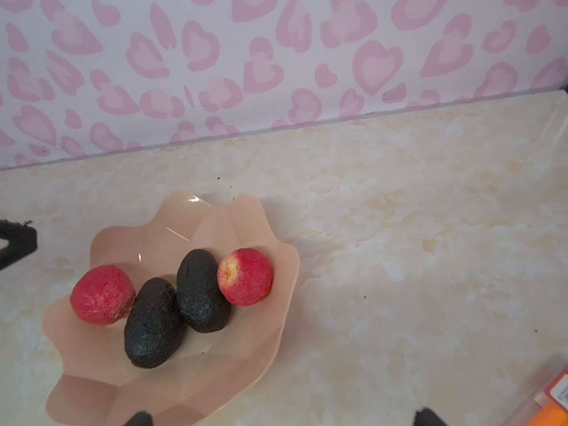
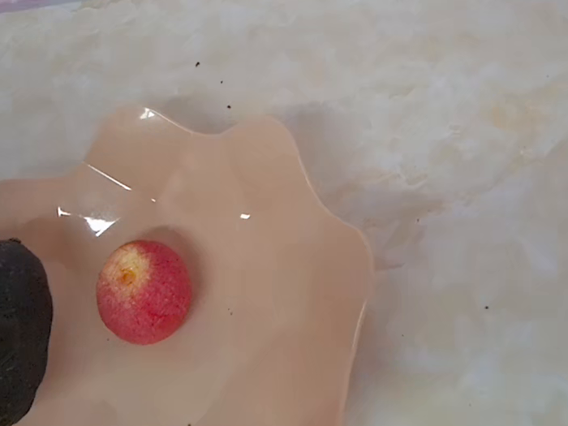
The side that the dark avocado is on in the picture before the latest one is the left.
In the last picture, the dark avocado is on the left.
